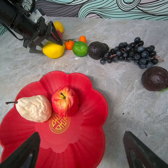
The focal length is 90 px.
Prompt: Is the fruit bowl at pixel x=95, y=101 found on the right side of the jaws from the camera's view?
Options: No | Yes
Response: Yes

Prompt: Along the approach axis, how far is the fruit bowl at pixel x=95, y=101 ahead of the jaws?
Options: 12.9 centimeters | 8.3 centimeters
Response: 12.9 centimeters

